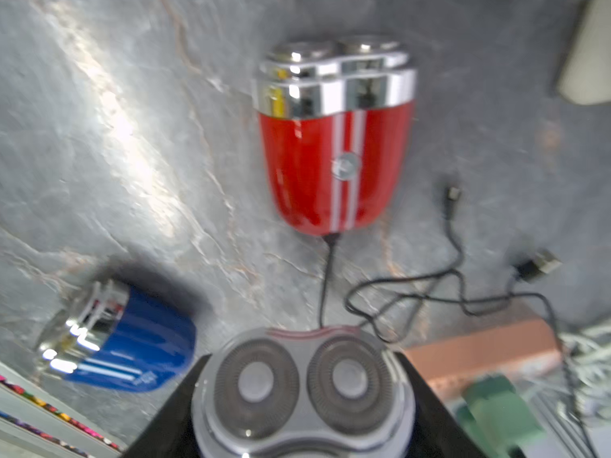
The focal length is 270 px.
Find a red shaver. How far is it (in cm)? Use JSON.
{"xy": [334, 90], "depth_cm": 8.2}
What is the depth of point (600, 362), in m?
0.331
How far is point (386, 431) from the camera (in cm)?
5.6
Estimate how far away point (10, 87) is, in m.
0.093
